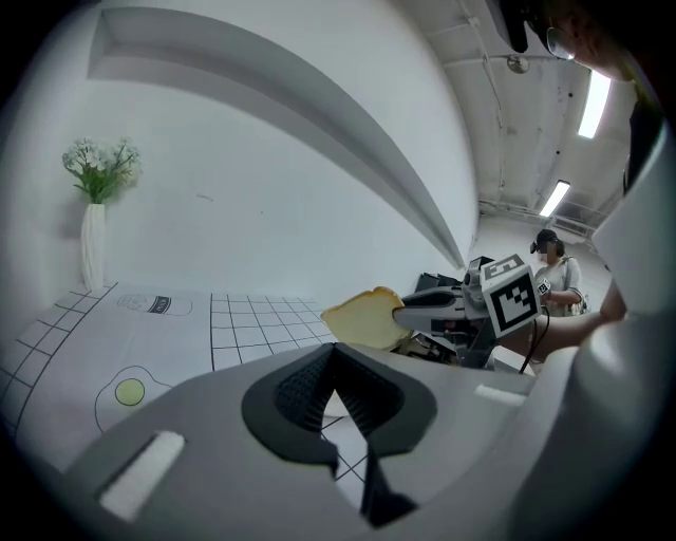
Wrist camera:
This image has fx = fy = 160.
The spot at pixel (256, 346) — depth, in millimeters? -> 296
Find the distance between the spot at pixel (454, 152) and the camera. Use millimeters. -> 1063
Please tell me the depth of the spot at pixel (207, 369) as seen from the camera. Use millimeters. -> 193
When you look at this picture and think about how far things are from the camera, which would you say is nearer, the spot at pixel (315, 332) or the spot at pixel (447, 186)? -> spot at pixel (315, 332)
